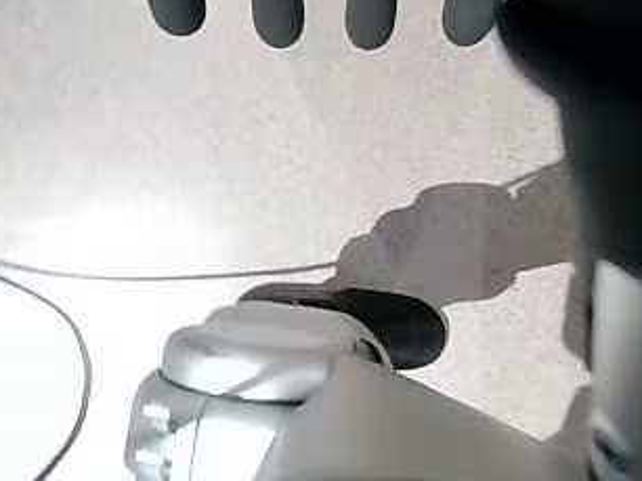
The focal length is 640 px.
[INFO] depth reading for the surface at (298, 103) (millimetres): 638
[INFO] depth reading for the surface at (471, 64) (millimetres): 641
[INFO] depth reading for the surface at (546, 269) (millimetres): 627
[INFO] depth reading for the surface at (80, 211) (millimetres): 628
[INFO] depth reading for the surface at (74, 479) (millimetres): 617
[INFO] depth reading for the surface at (66, 185) (millimetres): 629
